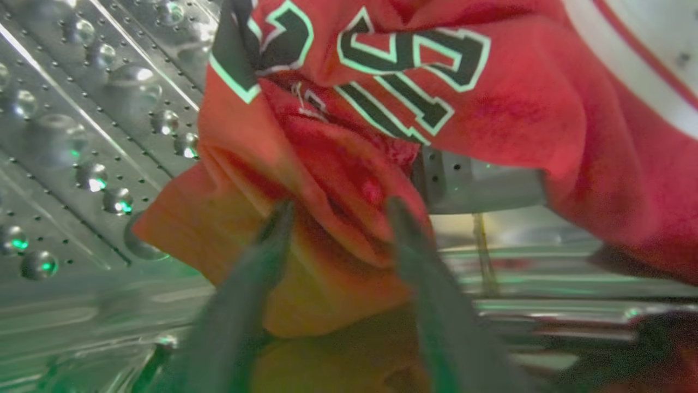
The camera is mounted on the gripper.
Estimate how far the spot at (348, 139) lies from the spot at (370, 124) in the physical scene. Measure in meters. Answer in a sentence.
The segment joining the spot at (370, 124) and the spot at (348, 139) has a length of 0.019 meters.

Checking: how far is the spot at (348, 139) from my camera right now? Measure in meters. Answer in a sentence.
The spot at (348, 139) appears at a camera distance of 0.126 meters.

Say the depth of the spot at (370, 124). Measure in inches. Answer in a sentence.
The spot at (370, 124) is at a depth of 5.4 inches.

